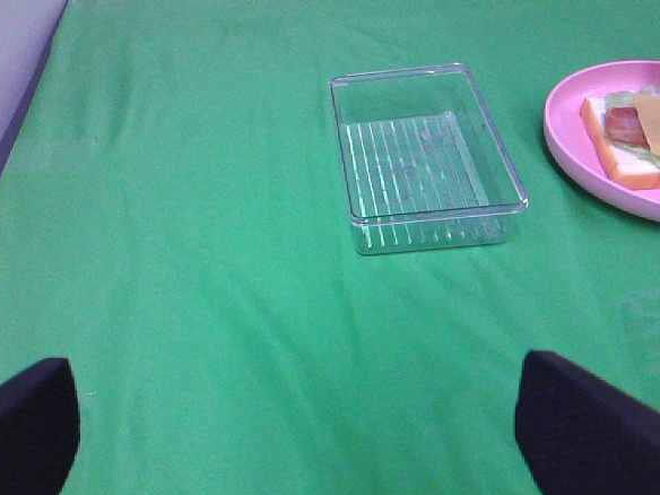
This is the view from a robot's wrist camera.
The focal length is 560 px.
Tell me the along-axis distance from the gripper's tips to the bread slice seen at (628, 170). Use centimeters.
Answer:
34.8cm
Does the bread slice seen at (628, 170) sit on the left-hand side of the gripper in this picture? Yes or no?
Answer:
no
